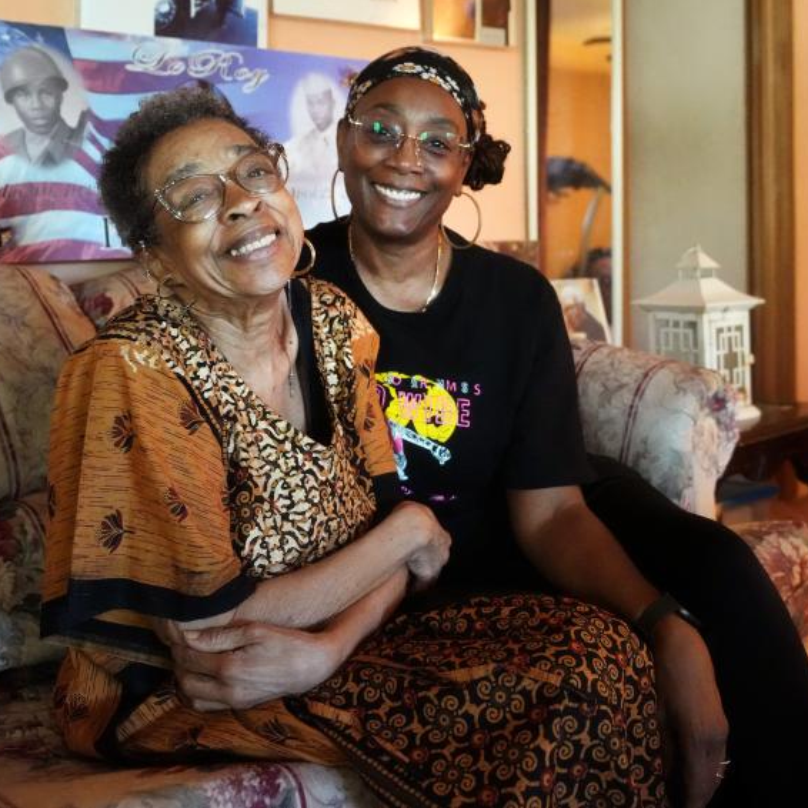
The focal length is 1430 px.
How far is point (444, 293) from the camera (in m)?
1.70
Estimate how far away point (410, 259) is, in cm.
169.6
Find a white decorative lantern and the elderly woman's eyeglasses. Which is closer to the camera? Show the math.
White decorative lantern: at (705, 324), depth ~ 233.1 cm
Elderly woman's eyeglasses: at (214, 184), depth ~ 145.2 cm
Comparison: 145.2 < 233.1
Answer: elderly woman's eyeglasses
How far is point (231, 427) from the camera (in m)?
1.41
